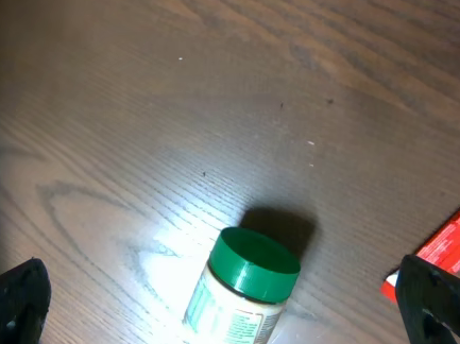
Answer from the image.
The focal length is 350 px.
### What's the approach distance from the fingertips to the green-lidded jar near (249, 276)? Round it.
Approximately 11 cm

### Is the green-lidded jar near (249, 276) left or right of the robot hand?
Right

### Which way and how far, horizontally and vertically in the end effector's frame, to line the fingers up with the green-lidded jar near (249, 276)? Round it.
Right by 2 cm; down by 9 cm

